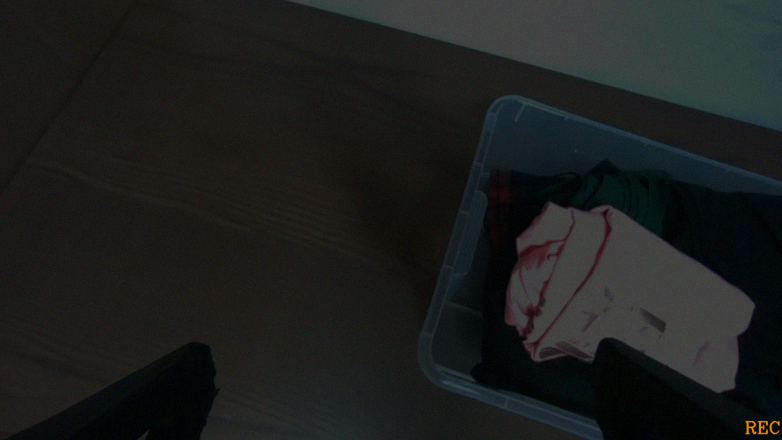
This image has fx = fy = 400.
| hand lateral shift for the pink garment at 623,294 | 0.17 meters to the right |
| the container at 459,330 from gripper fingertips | 0.36 meters |
